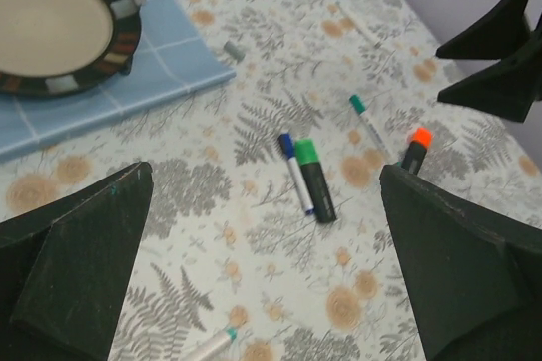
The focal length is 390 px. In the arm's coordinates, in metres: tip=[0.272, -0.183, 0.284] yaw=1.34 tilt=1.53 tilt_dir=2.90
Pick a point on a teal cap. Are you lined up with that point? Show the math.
Teal cap: pixel (304, 149)
Where the gripper would land if it went straight down: (152, 309)
Offset right in the picture ≈ 0.145 m
Offset up in the picture ≈ 0.191 m
Picture right, in the arm's axes = (cos(yaw), sin(yaw)) = (cos(1.34), sin(1.34)) = (0.229, 0.973)
Picture up, in the arm's axes = (-sin(yaw), cos(yaw)) = (-0.973, 0.229)
Move = offset right × picture right + offset up × picture up = 0.145 × (0.229, 0.973) + 0.191 × (-0.973, 0.229) = (-0.153, 0.185) m
Goal = tip + move = (0.272, -0.183) + (-0.153, 0.185) = (0.119, 0.002) m
Distance to move = √((-0.153)² + 0.185²) = 0.240 m
Lined up (within 0.02 m)? 0.240 ≥ 0.02, so no
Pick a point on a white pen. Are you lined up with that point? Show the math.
White pen: pixel (284, 141)
Where the gripper would land if it went straight down: (152, 309)
Offset right in the picture ≈ 0.120 m
Offset up in the picture ≈ 0.199 m
Picture right, in the arm's axes = (cos(yaw), sin(yaw)) = (cos(1.34), sin(1.34)) = (0.229, 0.973)
Picture up, in the arm's axes = (-sin(yaw), cos(yaw)) = (-0.973, 0.229)
Move = offset right × picture right + offset up × picture up = 0.120 × (0.229, 0.973) + 0.199 × (-0.973, 0.229) = (-0.166, 0.162) m
Goal = tip + move = (0.272, -0.183) + (-0.166, 0.162) = (0.106, -0.021) m
Distance to move = √((-0.166)² + 0.162²) = 0.232 m
Lined up (within 0.02 m)? 0.232 ≥ 0.02, so no
